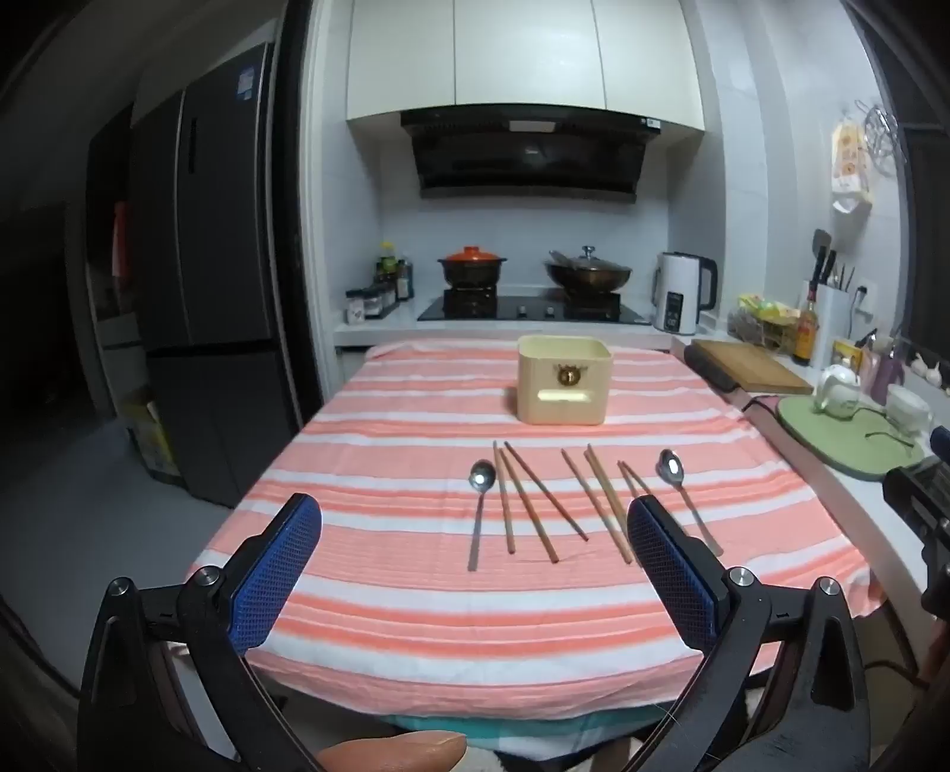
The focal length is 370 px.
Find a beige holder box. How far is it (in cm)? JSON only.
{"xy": [562, 371], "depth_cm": 58.8}
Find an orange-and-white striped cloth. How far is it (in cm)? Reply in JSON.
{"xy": [384, 625], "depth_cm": 28.4}
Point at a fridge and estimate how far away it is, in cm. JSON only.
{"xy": [219, 296], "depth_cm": 98.8}
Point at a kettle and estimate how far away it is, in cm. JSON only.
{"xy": [677, 279], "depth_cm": 91.4}
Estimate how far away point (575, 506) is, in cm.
43.7
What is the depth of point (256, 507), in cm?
42.9
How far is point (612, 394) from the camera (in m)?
0.730
